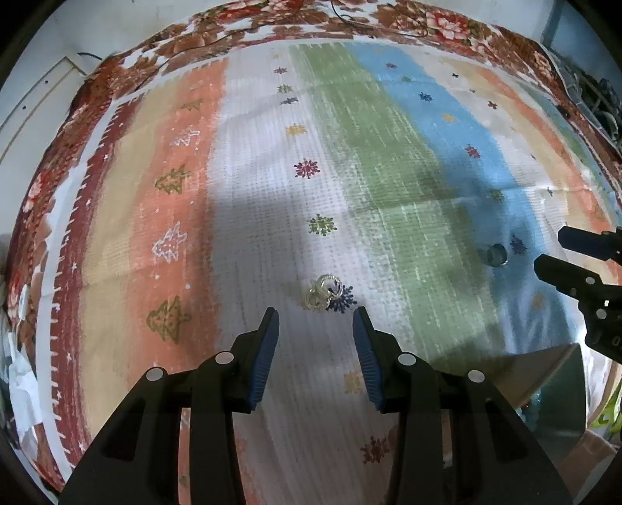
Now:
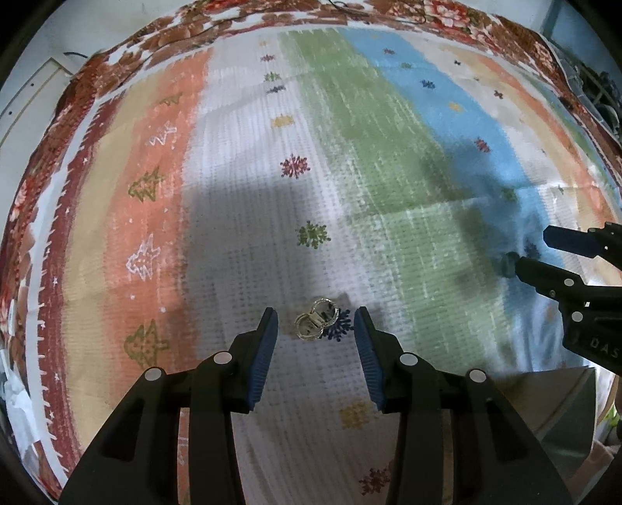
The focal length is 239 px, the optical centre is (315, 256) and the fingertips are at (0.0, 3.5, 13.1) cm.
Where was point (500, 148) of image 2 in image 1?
[489, 154]
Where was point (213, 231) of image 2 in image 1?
[236, 220]
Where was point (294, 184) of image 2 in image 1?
[306, 184]
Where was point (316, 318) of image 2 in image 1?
[324, 292]
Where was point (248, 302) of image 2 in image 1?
[266, 277]
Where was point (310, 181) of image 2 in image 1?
[319, 181]
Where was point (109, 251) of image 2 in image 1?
[135, 237]
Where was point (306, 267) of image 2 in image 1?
[316, 251]
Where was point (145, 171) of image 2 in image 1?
[172, 168]
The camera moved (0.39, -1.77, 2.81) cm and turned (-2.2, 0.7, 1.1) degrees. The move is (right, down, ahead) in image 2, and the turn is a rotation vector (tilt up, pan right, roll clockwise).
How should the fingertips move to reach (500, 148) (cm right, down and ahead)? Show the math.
In image 1: (489, 154)
Lens distortion: too large to triangulate
Depth by eye ≈ 18.4 cm
Right of the camera ≈ 20.3 cm
Down from the camera ≈ -11.8 cm
Offset = (right, down, depth) - fingertips = (20.3, -11.8, 18.4) - (0.0, 3.5, 13.1) = (20.3, -15.3, 5.3) cm
If I closed now, would that point be between the fingertips? no
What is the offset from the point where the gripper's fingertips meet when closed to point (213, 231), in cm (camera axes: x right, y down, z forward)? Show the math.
In image 1: (236, 220)
Lens distortion: small
Without the rotation = (236, 220) rotated by (2.2, -0.7, -1.1) degrees = (231, 212)
Shift in y = 212 - 231 = -19 px
Pixels from centre = 212 - 256 = -44 px
Depth = (focal length · move down - pixels from centre · move ahead) / shift = (239 · (-1.77) - (-44) · 2.81) / (-19) = (-423.03 - (-123.64)) / (-19) = -299.39 / (-19) = 15.8 cm
Right of the camera ≈ -7.2 cm
Down from the camera ≈ -1.7 cm
Offset = (right, down, depth) - fingertips = (-7.2, -1.7, 15.8) - (0.0, 3.5, 13.1) = (-7.2, -5.2, 2.7) cm
If I closed now, would that point be between the fingertips? no
